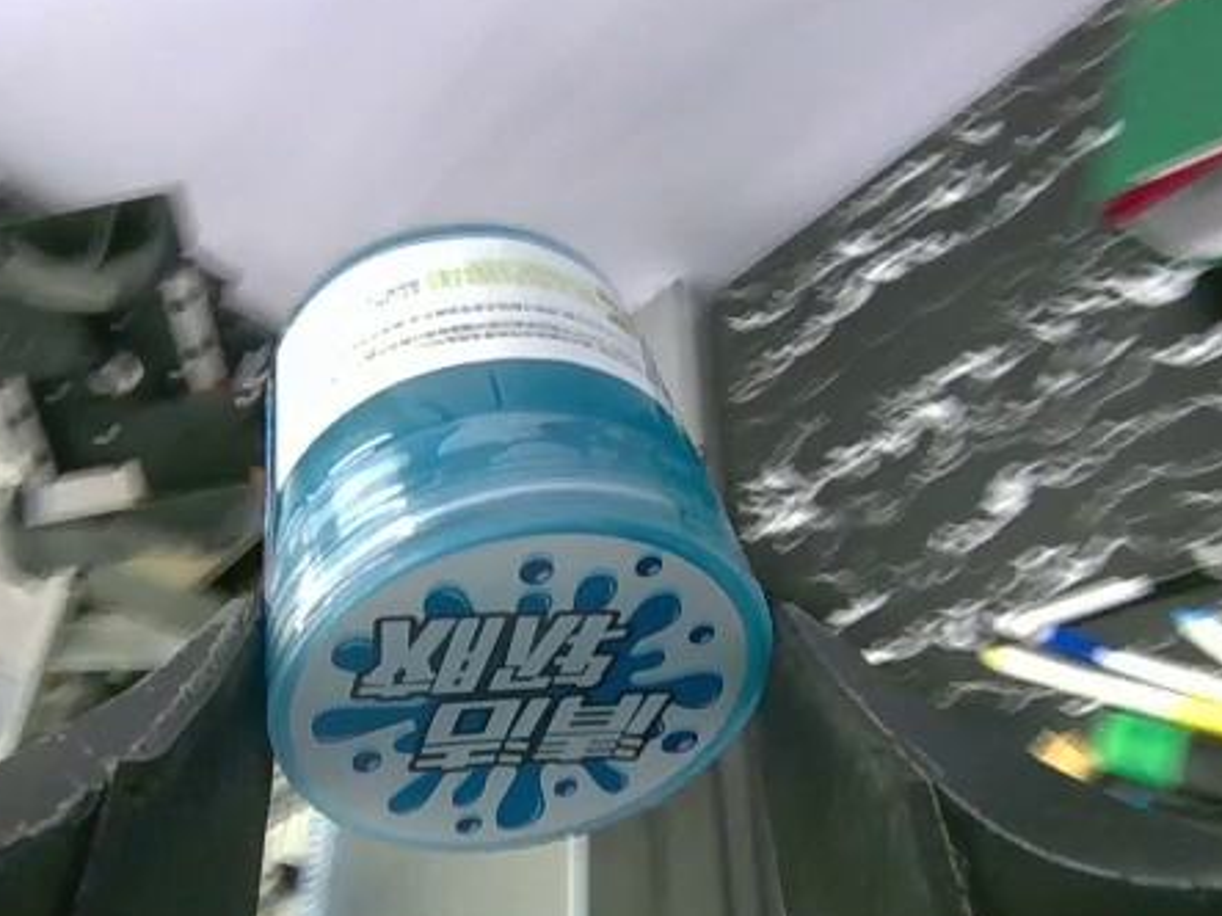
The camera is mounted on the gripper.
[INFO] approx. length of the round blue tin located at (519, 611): 9.1 cm
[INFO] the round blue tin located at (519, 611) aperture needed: 5.7 cm
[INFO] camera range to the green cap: 46.4 cm
